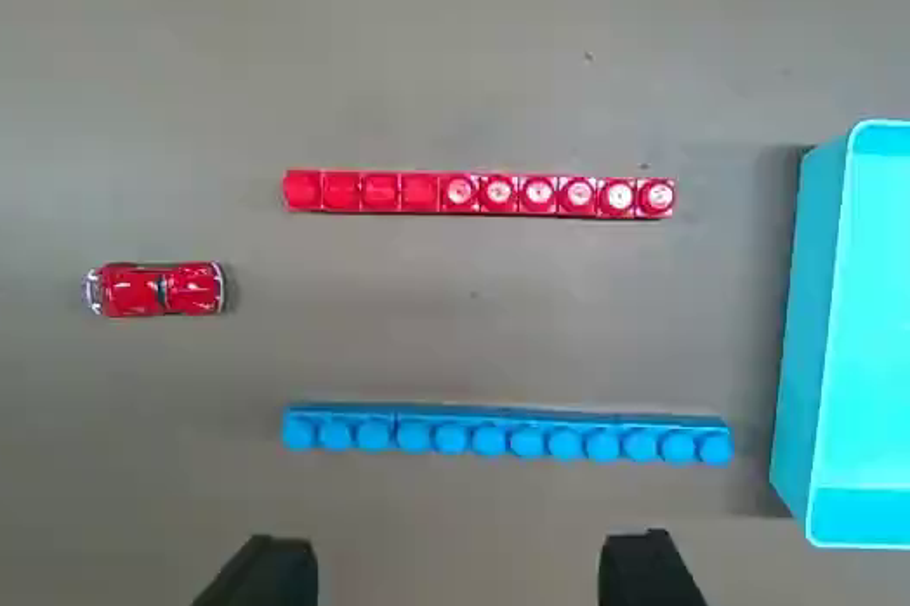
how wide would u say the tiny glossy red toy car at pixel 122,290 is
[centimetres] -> Close to 4.2 cm.
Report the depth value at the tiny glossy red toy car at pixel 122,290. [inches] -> 21.6 in.
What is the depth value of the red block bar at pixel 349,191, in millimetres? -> Approximately 534 mm.
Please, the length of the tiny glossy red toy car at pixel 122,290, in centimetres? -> Probably 12.4 cm.
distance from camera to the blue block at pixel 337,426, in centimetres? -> 54.9 cm from the camera.
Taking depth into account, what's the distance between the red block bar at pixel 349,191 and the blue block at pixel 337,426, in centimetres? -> That's roughly 19.0 cm.
